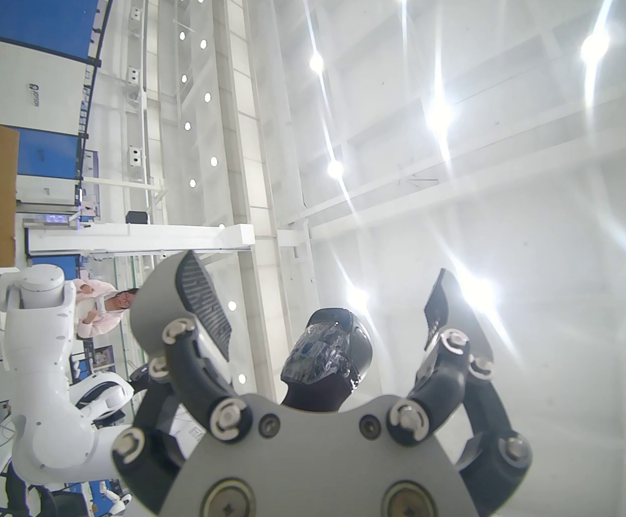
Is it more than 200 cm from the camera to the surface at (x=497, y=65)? yes
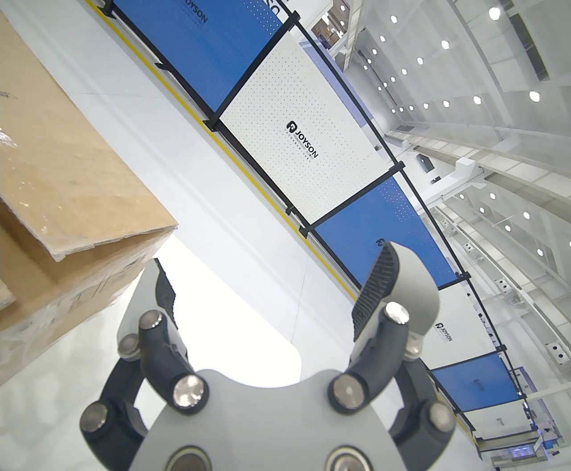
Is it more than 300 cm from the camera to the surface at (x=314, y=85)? no
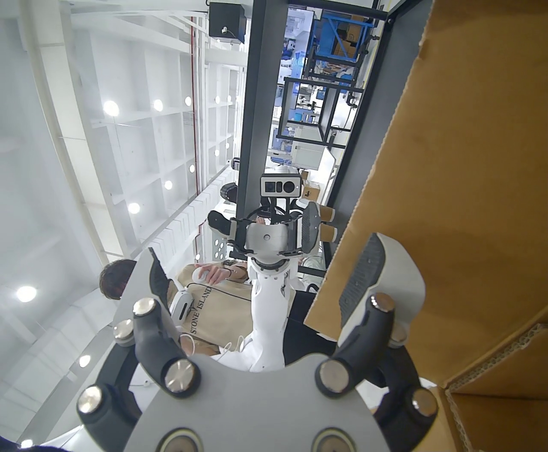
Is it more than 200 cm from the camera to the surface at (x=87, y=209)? yes
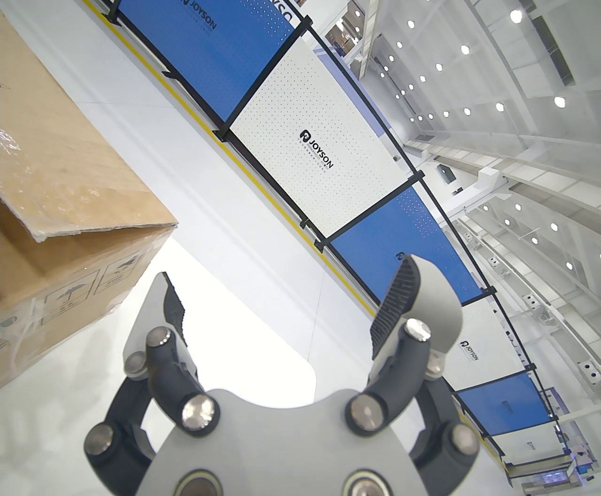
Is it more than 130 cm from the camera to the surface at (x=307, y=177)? yes
